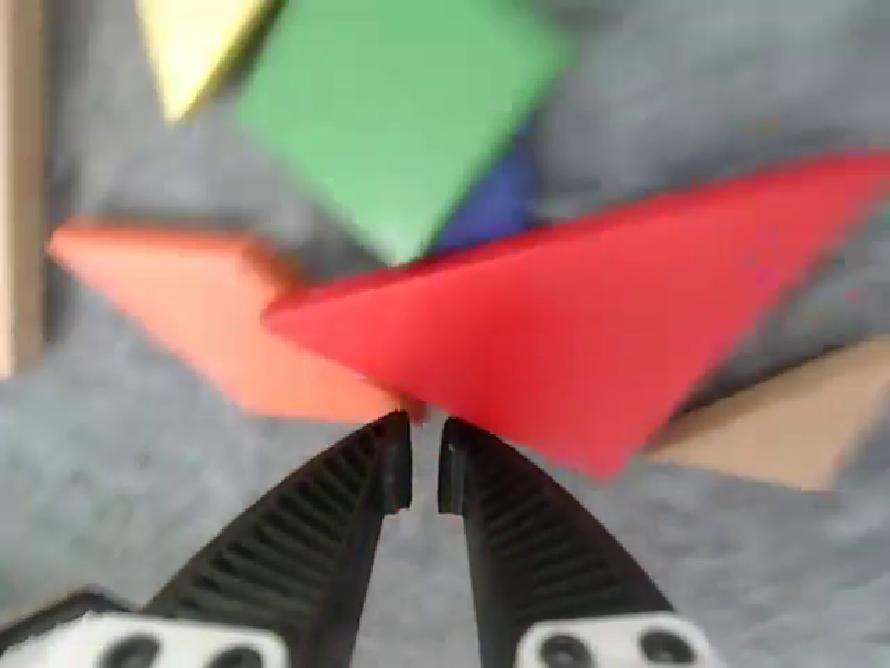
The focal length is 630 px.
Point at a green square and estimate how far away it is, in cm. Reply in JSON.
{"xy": [398, 117], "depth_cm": 9.4}
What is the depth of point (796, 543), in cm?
14.0
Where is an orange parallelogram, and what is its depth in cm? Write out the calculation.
Pixel: (209, 319)
Endpoints: (123, 223), (373, 420)
Apparent span = sqrt((373 - 123)^2 + (420 - 223)^2) = 318 px
Real span: about 5.9 cm
Depth = focal length * real span / apparent span = 630 * 5.9 / 318 = 11.7 cm
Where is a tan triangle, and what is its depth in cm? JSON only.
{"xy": [780, 423], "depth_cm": 11.7}
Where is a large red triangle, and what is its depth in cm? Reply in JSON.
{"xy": [600, 327], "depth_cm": 10.2}
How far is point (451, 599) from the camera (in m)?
0.16
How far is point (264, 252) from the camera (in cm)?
11.2
